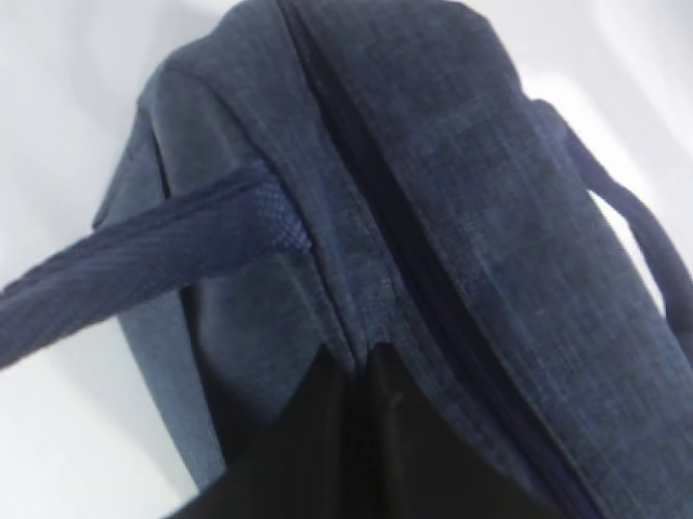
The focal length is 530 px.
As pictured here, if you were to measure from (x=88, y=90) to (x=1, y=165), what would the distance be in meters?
0.063

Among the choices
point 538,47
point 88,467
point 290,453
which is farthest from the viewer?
point 538,47

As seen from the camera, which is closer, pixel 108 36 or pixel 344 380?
pixel 344 380

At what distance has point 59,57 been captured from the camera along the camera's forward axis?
12.16 inches

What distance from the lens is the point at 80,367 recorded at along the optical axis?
290 mm

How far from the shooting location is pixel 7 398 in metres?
0.279

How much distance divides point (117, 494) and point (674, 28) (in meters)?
0.585

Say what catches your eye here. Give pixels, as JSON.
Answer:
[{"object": "bag", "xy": [433, 163]}]

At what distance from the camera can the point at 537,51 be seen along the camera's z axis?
1.443ft

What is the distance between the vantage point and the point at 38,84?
0.306 m

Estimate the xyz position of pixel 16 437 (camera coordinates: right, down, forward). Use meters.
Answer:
(-0.170, 0.101, 0.277)

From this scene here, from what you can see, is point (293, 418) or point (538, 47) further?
point (538, 47)

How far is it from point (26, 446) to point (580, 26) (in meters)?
0.504

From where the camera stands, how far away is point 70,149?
0.307 meters

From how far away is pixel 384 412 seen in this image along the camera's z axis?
87mm

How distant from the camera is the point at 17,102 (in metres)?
0.302

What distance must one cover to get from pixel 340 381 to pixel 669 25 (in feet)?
1.814

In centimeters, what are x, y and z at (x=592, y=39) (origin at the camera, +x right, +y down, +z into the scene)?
(21.3, -17.6, 46.6)
